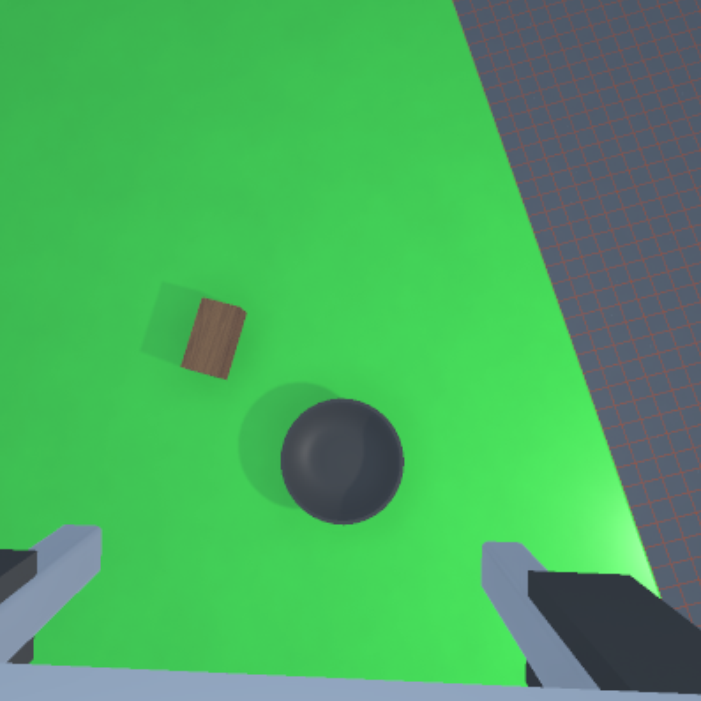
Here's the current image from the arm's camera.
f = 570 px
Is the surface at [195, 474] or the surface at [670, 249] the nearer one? surface at [195, 474]
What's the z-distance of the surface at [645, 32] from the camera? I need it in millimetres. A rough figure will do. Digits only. 1479
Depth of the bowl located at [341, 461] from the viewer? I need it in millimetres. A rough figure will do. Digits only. 474
